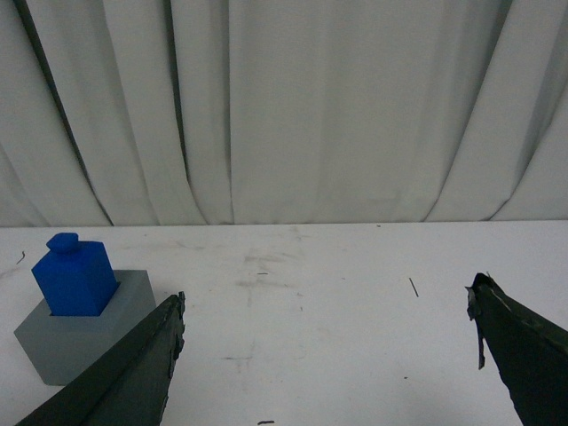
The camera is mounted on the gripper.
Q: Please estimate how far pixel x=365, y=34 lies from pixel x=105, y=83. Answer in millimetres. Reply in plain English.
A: Taking depth into account, pixel x=365, y=34 and pixel x=105, y=83 are 349 millimetres apart.
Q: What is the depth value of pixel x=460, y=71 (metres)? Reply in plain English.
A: In camera coordinates, pixel x=460, y=71 has a depth of 0.472 metres.
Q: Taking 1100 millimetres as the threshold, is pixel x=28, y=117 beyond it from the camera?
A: no
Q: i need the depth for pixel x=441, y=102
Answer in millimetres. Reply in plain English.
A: The z-distance from the camera to pixel x=441, y=102 is 492 millimetres.
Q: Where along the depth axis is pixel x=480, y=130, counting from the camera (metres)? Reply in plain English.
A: The camera is separated from pixel x=480, y=130 by 0.505 metres.
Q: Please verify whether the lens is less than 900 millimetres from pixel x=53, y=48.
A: yes
